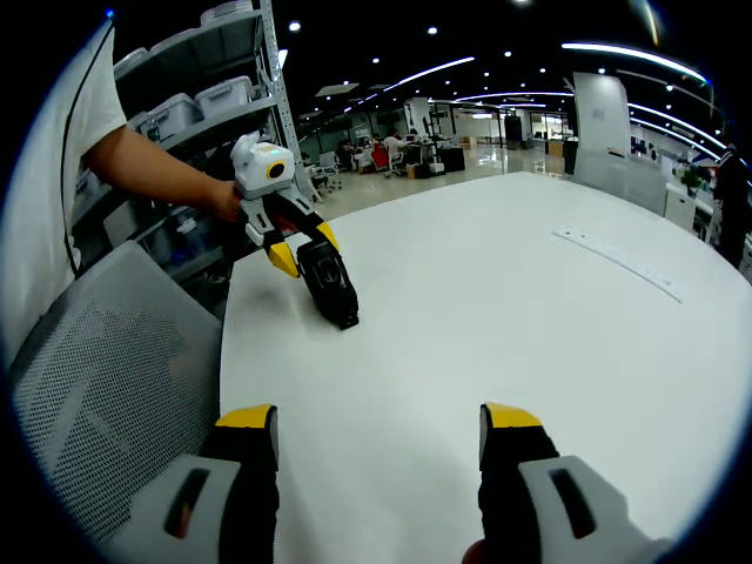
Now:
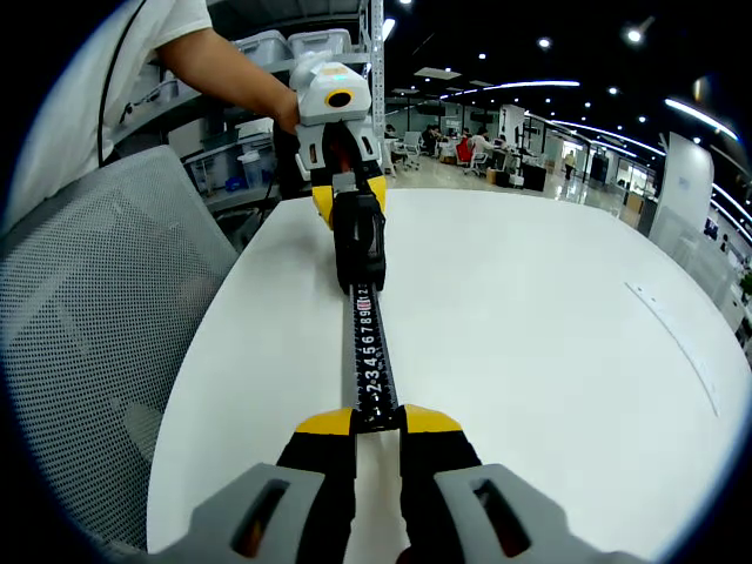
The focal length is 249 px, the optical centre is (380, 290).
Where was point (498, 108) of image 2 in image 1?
[402, 104]
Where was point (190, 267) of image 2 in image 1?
[191, 346]
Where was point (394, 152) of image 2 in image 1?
[314, 178]
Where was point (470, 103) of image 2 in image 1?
[374, 108]
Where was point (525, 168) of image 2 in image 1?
[442, 153]
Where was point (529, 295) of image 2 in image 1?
[471, 276]
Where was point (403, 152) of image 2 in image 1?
[323, 175]
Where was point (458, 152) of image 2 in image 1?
[375, 158]
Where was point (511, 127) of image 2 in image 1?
[419, 119]
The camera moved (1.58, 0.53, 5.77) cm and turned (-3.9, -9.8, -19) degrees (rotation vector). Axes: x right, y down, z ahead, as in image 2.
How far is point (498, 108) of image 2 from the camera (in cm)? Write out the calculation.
In image 1: (402, 104)
Lens distortion: too large to triangulate
Estimated depth ≈ 454.6 cm
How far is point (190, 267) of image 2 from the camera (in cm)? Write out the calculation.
In image 1: (191, 346)
Lens distortion: too large to triangulate
Estimated depth ≈ 22.7 cm
